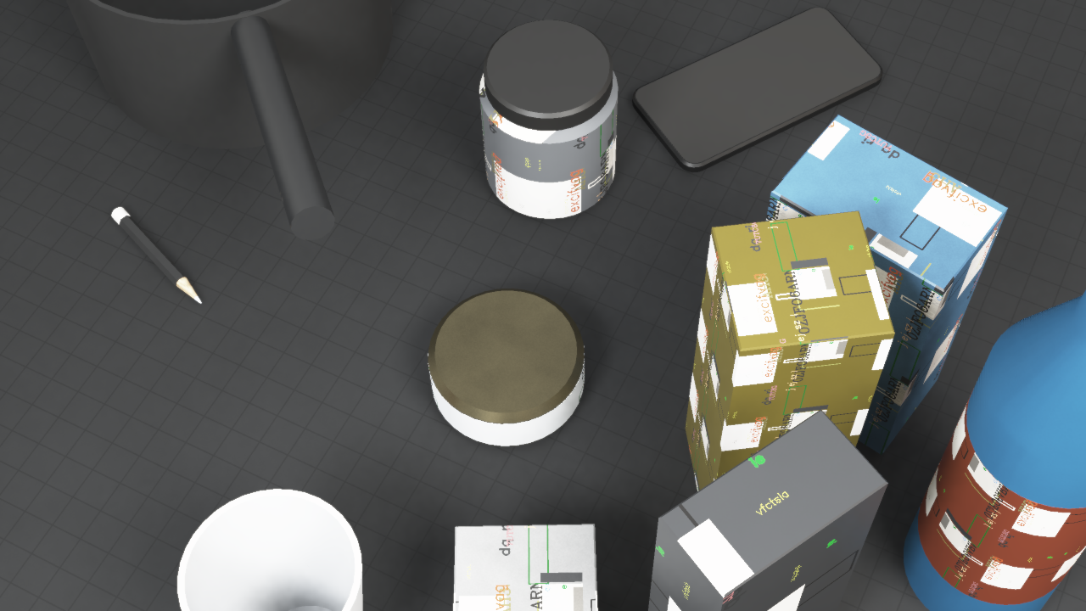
(1) How far does the box at pixel (784, 336) lie from the point of view of this shot? Give it in inches. Return JSON.
Solution: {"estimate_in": 24.9}
(2) How big is the jar along its longest side? Give it in inches. Return JSON.
Solution: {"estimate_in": 4.5}
(3) How far is the phone from where the picture was taken? Give it in inches. Return JSON.
Solution: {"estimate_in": 37.2}
(4) Determine whether the jar is wider than 1 inch. Return JSON.
Solution: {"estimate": true}
